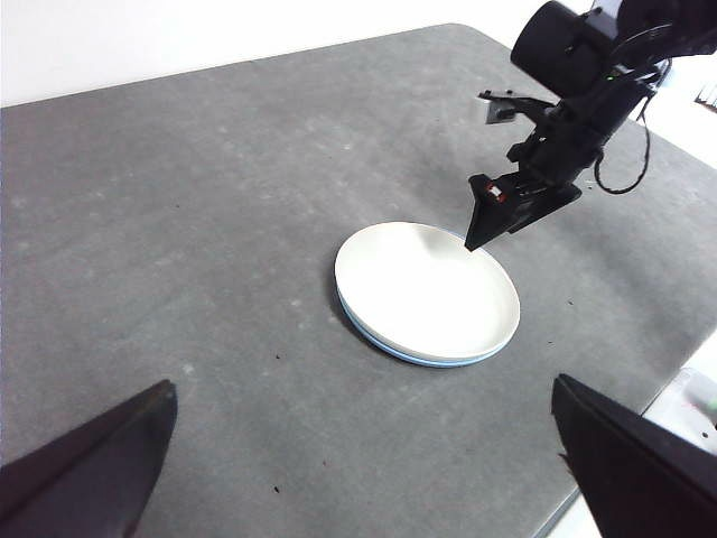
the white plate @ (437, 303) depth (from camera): 554 millimeters.
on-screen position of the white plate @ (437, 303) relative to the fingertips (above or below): Above.
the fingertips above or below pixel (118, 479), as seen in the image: Above.
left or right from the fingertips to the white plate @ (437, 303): Right.
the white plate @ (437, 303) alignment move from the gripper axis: 76 millimeters to the right, then 157 millimeters down.
